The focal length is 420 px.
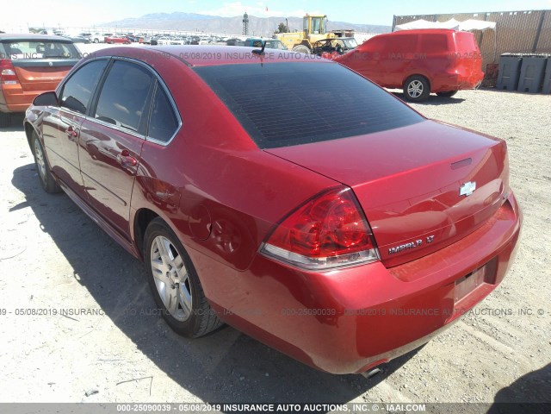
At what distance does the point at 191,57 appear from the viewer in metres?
2.74

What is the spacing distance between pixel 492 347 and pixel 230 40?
31173 mm

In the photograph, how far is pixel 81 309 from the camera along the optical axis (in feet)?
9.67

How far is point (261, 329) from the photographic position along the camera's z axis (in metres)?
1.96

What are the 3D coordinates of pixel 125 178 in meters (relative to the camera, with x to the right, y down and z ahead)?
(-0.97, -0.18, 2.73)

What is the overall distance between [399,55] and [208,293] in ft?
39.0

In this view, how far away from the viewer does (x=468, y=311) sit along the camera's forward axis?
85.3 inches

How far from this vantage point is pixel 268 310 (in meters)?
1.87

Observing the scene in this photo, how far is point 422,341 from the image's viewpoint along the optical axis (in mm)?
1947

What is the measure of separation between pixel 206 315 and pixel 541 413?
179cm

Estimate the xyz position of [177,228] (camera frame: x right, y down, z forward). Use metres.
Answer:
(-0.52, 0.11, 2.26)

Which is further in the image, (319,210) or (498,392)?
(498,392)

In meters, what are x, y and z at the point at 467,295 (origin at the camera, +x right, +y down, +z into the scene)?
(0.96, 0.44, 2.12)

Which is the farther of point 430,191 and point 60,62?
point 60,62

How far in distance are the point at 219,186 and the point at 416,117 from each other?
5.00ft

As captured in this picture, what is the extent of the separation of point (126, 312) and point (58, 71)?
22.4 feet

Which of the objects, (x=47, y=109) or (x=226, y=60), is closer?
(x=226, y=60)

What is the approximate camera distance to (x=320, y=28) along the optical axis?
26.9 meters

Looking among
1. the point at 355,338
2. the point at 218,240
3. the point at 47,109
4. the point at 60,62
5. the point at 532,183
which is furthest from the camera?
the point at 60,62

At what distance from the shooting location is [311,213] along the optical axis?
1.71 m

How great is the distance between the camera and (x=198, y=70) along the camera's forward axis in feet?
8.29

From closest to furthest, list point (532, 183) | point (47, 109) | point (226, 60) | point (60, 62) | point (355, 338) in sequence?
point (355, 338) < point (226, 60) < point (47, 109) < point (532, 183) < point (60, 62)

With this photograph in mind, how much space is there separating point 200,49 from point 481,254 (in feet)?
7.58
